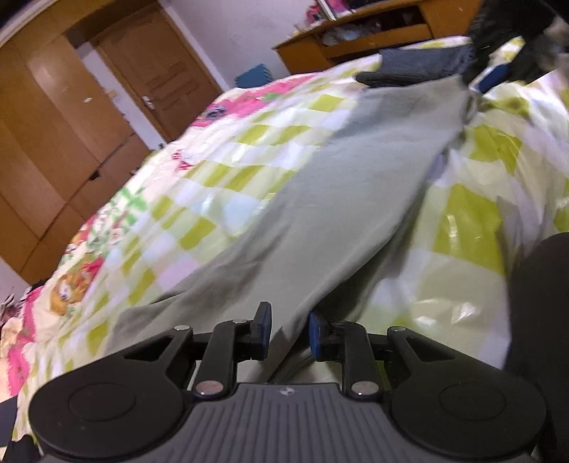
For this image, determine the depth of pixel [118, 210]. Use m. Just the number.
0.83

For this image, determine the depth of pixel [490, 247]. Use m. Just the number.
0.13

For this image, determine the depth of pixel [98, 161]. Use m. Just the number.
1.68

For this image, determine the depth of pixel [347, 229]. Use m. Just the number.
0.18

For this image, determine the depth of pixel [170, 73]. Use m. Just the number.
2.22

